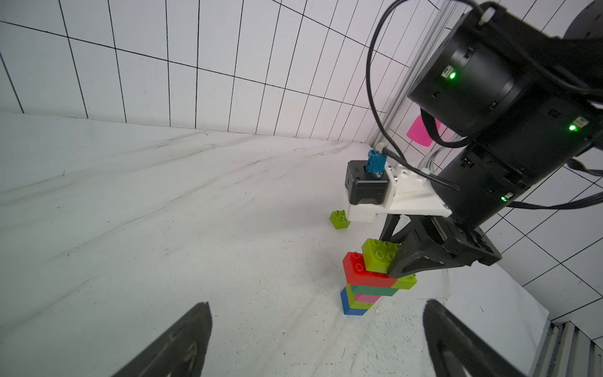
- the red block near (x=359, y=276) offset left or right: right by 5.5 cm
- axial distance tip to the red block near (x=359, y=276): 11.6 cm
- fingertips to the lime rectangular brick near (x=380, y=252): 17.4 cm
- distance from fingertips to the small lime square brick near (x=338, y=223): 33.7 cm
